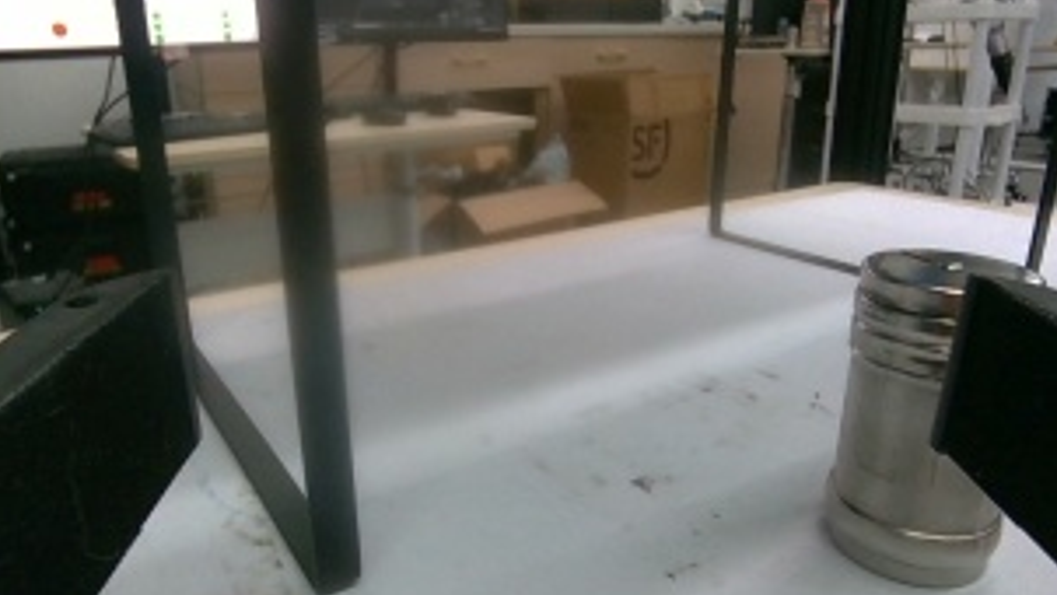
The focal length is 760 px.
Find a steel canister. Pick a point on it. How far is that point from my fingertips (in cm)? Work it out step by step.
Where the fingertips would meet: at (552, 321), depth ≈ 11.4 cm
Steel canister: at (911, 516), depth ≈ 19.0 cm
Ahead = object depth − fingertip depth = 19.0 − 11.4 = 7.6 cm
Right of the fingertips ≈ 9.7 cm
Down from the fingertips ≈ 5.4 cm
Straight-line distance = √(ahead² + right² + down²) = √(7.6² + 9.7² + 5.4²) = 13.5 cm
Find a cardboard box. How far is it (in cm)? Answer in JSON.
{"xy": [638, 138], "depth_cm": 266.0}
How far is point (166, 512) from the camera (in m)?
0.230
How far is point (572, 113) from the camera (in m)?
2.789
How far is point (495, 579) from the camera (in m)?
0.200
